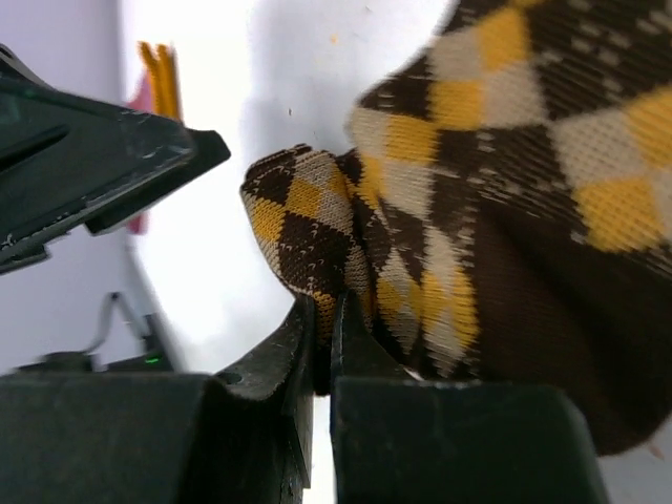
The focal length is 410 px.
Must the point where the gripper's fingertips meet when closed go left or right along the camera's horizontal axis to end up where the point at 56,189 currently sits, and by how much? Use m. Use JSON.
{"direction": "left", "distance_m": 0.083}

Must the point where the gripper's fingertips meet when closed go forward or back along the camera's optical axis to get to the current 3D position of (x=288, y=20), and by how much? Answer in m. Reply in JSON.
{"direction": "forward", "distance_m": 0.027}

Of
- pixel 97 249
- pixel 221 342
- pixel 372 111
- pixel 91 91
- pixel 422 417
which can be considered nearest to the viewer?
pixel 422 417

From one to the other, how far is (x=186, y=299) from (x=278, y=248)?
28.6 centimetres

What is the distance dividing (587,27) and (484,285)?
2.08 inches

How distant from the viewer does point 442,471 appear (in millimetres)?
29

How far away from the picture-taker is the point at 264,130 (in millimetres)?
208

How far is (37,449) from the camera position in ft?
0.10

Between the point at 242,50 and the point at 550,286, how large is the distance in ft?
0.66

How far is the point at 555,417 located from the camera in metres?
0.03

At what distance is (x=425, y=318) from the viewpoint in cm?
10.7

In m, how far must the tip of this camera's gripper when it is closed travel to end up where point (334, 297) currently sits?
0.02

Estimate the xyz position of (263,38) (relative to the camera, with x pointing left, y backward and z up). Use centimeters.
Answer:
(3.9, -19.8, 10.2)

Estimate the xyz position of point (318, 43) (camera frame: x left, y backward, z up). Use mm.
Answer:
(10, -159, 80)

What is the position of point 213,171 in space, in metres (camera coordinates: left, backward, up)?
(0.089, -0.280, 0.053)

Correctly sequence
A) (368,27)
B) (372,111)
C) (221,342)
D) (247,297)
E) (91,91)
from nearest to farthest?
1. (372,111)
2. (368,27)
3. (247,297)
4. (221,342)
5. (91,91)

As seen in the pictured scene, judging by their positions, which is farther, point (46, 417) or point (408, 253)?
point (408, 253)

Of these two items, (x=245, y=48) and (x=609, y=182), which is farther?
(x=245, y=48)

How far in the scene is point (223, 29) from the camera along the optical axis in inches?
9.32

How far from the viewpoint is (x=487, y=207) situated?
3.60 inches

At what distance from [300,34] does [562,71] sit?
4.81 inches

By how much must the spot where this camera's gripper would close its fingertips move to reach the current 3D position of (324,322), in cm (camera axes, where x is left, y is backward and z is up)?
(0.0, 3.2, -0.2)

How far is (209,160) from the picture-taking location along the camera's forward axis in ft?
0.62

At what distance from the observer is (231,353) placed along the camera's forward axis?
0.30 meters

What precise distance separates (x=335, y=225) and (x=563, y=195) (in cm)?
7.3

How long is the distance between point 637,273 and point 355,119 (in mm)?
79

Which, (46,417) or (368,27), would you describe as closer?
(46,417)
